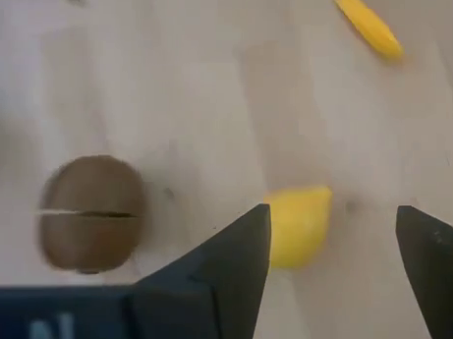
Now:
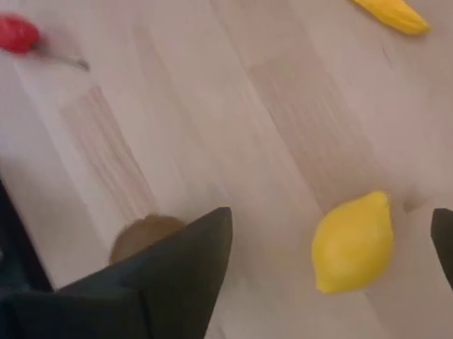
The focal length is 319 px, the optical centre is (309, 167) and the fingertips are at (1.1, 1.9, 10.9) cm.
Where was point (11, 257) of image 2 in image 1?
out of view
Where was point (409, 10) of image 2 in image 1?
[392, 38]
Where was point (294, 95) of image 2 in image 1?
[271, 84]
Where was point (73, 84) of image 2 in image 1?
[63, 15]
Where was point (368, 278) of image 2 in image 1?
[296, 262]
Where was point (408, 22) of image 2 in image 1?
[388, 47]
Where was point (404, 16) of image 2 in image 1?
[386, 41]
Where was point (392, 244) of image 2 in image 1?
[325, 236]
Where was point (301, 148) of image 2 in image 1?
[265, 133]
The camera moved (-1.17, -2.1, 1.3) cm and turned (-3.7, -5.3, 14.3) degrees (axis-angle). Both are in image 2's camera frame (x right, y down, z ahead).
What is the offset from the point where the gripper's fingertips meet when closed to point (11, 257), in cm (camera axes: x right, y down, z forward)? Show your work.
In image 1: out of view, so can't triangulate
Depth by eye ≈ 21.7 cm
Right of the camera ≈ -20.6 cm
Down from the camera ≈ 6.2 cm
From the fingertips = (right, down, depth) − fingertips = (-20.6, 6.2, 21.7) − (1.1, 1.9, 10.9) = (-21.7, 4.3, 10.8) cm
Between the fingers? no
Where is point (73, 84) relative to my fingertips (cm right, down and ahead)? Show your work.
In image 1: (63, 15)
Lens distortion: small
With the camera's turn undone = (63, 15) rotated by (3.7, 5.3, -14.3) degrees = (71, 61)
Parallax in y = 61 − 84 = -23 px
Pixels from centre = 61 − 167 = -106 px
Depth = (focal length × move down − pixels from centre × move ahead) / parallax = (319 × (-2.1) − (-106) × 1.3) / (-23) = (-669.9 − (-137.8)) / (-23) = -532.1 / (-23) = 23.1 cm
Right of the camera ≈ -17.4 cm
Down from the camera ≈ -6.1 cm
From the fingertips = (right, down, depth) − fingertips = (-17.4, -6.1, 23.1) − (1.1, 1.9, 10.9) = (-18.5, -8.0, 12.2) cm
Between the fingers? no
